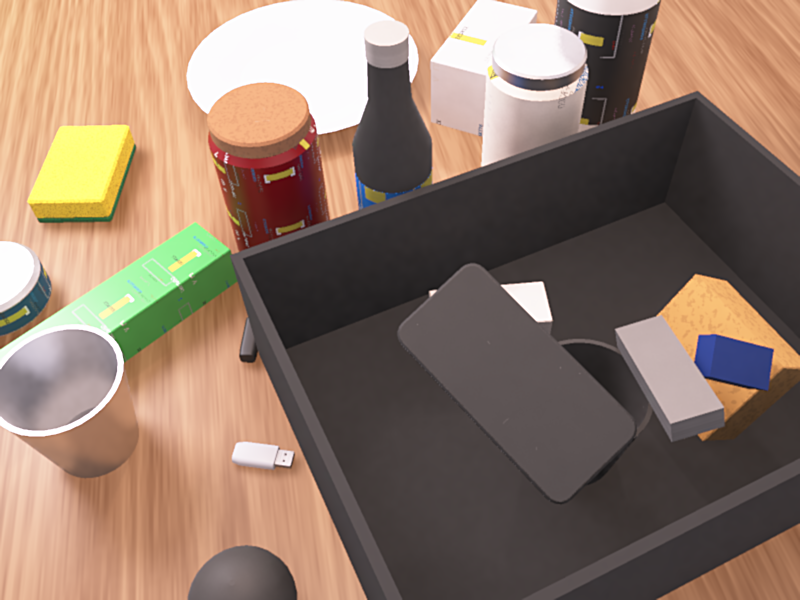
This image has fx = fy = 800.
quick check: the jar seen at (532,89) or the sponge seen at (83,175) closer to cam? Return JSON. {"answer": "jar"}
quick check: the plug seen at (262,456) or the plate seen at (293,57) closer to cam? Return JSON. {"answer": "plug"}
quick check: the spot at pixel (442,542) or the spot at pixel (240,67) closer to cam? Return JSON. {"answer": "spot at pixel (442,542)"}
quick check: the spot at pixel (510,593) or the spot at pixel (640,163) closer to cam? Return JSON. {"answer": "spot at pixel (510,593)"}
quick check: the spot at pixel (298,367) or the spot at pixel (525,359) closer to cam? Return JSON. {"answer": "spot at pixel (525,359)"}
